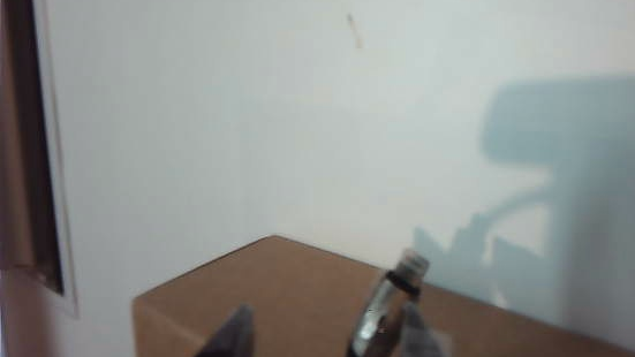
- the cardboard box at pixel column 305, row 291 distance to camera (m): 0.18
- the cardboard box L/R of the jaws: left
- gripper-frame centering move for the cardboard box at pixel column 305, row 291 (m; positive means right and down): -0.02, 0.06
